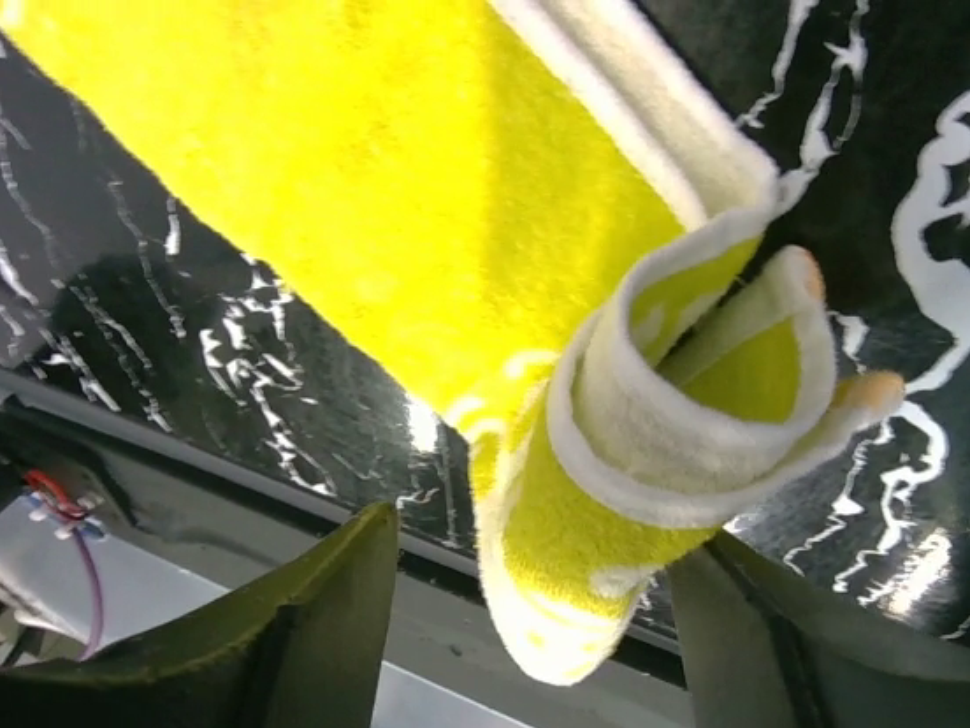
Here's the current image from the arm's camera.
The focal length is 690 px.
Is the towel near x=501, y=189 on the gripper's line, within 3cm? Nope
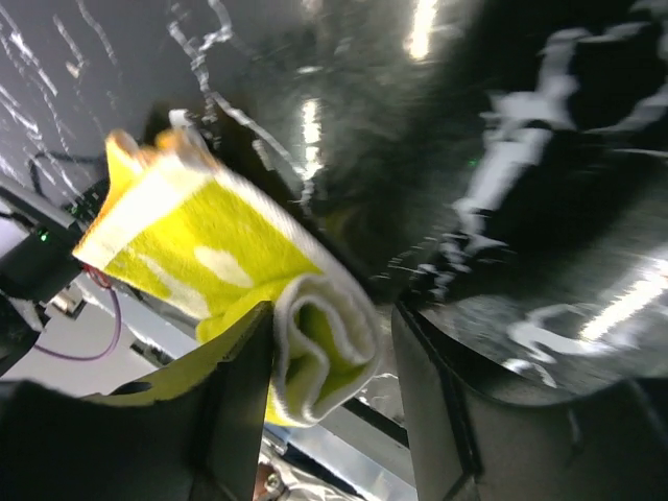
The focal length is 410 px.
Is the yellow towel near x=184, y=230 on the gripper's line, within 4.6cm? Nope
